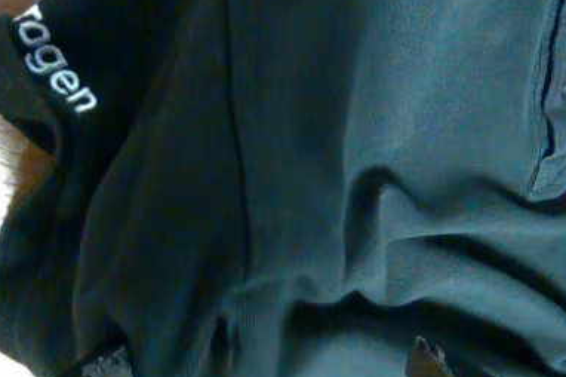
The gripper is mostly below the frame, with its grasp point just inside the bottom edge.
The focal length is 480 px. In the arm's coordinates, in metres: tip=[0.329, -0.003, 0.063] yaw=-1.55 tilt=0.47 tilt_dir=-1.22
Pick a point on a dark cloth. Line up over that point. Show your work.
Dark cloth: pixel (508, 147)
Going straight down, the gripper lands at: (172, 230)
Offset right in the image ≈ 0.135 m
Offset up in the image ≈ 0.019 m
Image right, in the arm's axes = (cos(yaw), sin(yaw)) = (cos(-1.55), sin(-1.55)) = (0.021, -1.000)
Image up, in the arm's axes = (-sin(yaw), cos(yaw)) = (1.000, 0.021)
Move = offset right × image right + offset up × image up = 0.135 × (0.021, -1.000) + 0.019 × (1.000, 0.021) = (0.022, -0.135) m
Goal = tip + move = (0.329, -0.003) + (0.022, -0.135) = (0.351, -0.138) m
Length of the move = √(0.022² + (-0.135)²) = 0.137 m
Lined up already (within 0.02 m)? 0.137 ≥ 0.02, so no
